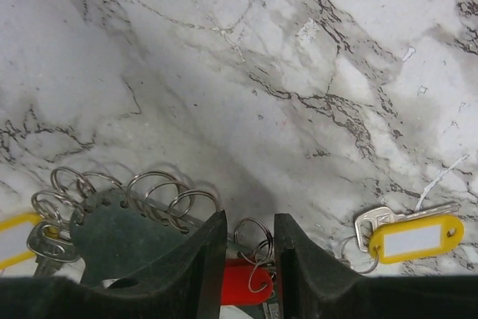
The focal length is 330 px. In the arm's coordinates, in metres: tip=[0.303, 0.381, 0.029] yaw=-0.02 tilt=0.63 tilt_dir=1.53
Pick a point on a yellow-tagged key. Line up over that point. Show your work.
Yellow-tagged key: pixel (398, 242)
Spot straight below the gripper: (250, 209)
Error right in the image ≈ 0.074 m
Error up in the image ≈ -0.019 m
Image right, in the arm's axes = (cos(yaw), sin(yaw)) = (cos(-0.02), sin(-0.02)) = (1.000, -0.020)
Image up, in the arm's axes = (-sin(yaw), cos(yaw)) = (0.020, 1.000)
Move = error right × image right + error up × image up = 0.074 × (1.000, -0.020) + (-0.019) × (0.020, 1.000) = (0.074, -0.020) m
Goal = tip + move = (0.303, 0.381) + (0.074, -0.020) = (0.377, 0.361) m
Distance to move = √(0.074² + (-0.020)²) = 0.077 m
Already lined up (within 0.02 m)? 0.077 ≥ 0.02, so no
